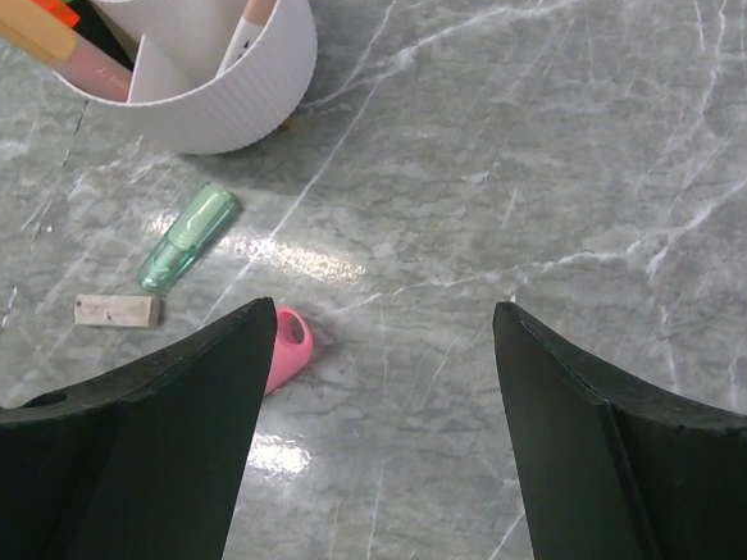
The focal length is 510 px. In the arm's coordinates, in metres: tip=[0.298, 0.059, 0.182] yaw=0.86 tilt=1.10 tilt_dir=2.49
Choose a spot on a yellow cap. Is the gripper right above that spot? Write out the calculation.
Yellow cap: at (9, 12)
Spot straight below the gripper: (427, 339)
Gap right in the picture ≈ -0.185 m
Gap up in the picture ≈ 0.146 m
Picture right, in the arm's axes = (cos(yaw), sin(yaw)) = (cos(0.86), sin(0.86)) = (0.652, 0.758)
Picture up, in the arm's axes = (-sin(yaw), cos(yaw)) = (-0.758, 0.652)
Move = gap right × picture right + gap up × picture up = -0.185 × (0.652, 0.758) + 0.146 × (-0.758, 0.652) = (-0.231, -0.045) m
New position = tip + move = (0.298, 0.059) + (-0.231, -0.045) = (0.067, 0.014) m
Length of the move = √((-0.231)² + (-0.045)²) = 0.235 m
Lined up (within 0.02 m)? 0.235 ≥ 0.02, so no
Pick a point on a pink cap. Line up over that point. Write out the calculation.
Pink cap: at (294, 349)
Spot straight below the gripper: (427, 339)
Gap right in the picture ≈ -0.074 m
Gap up in the picture ≈ -0.007 m
Picture right, in the arm's axes = (cos(yaw), sin(yaw)) = (cos(0.86), sin(0.86)) = (0.652, 0.758)
Picture up, in the arm's axes = (-sin(yaw), cos(yaw)) = (-0.758, 0.652)
Move = gap right × picture right + gap up × picture up = -0.074 × (0.652, 0.758) + (-0.007) × (-0.758, 0.652) = (-0.043, -0.061) m
New position = tip + move = (0.298, 0.059) + (-0.043, -0.061) = (0.255, -0.002) m
Length of the move = √((-0.043)² + (-0.061)²) = 0.075 m
Lined up to begin with (within 0.02 m)? 0.075 ≥ 0.02, so no
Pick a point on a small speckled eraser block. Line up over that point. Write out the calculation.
Small speckled eraser block: at (112, 310)
Spot straight below the gripper: (427, 339)
Gap right in the picture ≈ -0.207 m
Gap up in the picture ≈ 0.018 m
Picture right, in the arm's axes = (cos(yaw), sin(yaw)) = (cos(0.86), sin(0.86)) = (0.652, 0.758)
Picture up, in the arm's axes = (-sin(yaw), cos(yaw)) = (-0.758, 0.652)
Move = gap right × picture right + gap up × picture up = -0.207 × (0.652, 0.758) + 0.018 × (-0.758, 0.652) = (-0.149, -0.145) m
New position = tip + move = (0.298, 0.059) + (-0.149, -0.145) = (0.149, -0.086) m
Length of the move = √((-0.149)² + (-0.145)²) = 0.208 m
Lined up to begin with (within 0.02 m)? 0.208 ≥ 0.02, so no
